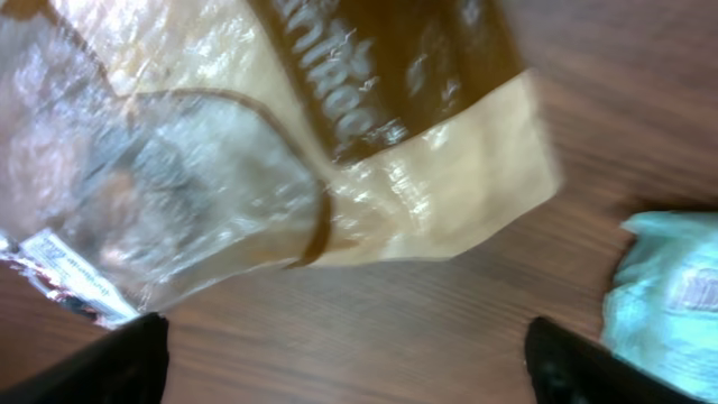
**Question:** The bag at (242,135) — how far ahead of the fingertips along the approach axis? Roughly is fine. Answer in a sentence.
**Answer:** In the gripper's forward direction, the gap from the tips to the bag at (242,135) measures 2 inches.

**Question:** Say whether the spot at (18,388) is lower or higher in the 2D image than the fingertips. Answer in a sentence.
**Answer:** In the 2D image, the spot at (18,388) appears lower than the fingertips.

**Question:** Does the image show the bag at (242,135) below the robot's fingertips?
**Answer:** No.

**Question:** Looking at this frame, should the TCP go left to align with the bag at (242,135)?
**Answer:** Yes

